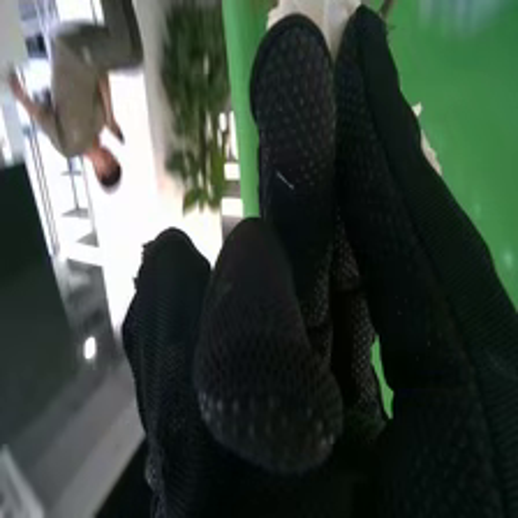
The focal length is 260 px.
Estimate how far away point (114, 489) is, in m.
2.280
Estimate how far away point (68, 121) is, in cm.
204.6
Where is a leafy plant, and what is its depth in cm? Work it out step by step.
Position in the image: (195, 72)
Edge pixels: (172, 106), (225, 106)
Span in pixels = 225 - 172 = 53 px
True span ≈ 55.7 cm
Depth = focal length * true span / span in pixels = 260 * 55.7 / 53 = 273.2 cm
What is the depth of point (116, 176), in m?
2.226
